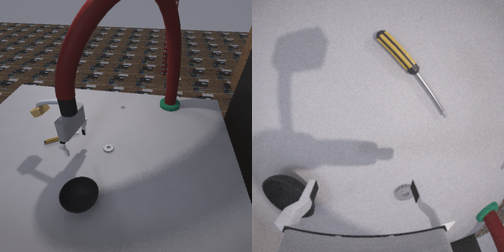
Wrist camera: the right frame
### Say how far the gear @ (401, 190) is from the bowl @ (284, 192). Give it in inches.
9.0

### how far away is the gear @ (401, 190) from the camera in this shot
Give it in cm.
20.8

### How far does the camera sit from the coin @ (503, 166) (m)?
0.221

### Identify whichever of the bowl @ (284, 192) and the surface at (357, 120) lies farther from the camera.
bowl @ (284, 192)

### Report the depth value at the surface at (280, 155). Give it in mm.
179

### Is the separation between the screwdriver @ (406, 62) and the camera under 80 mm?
no

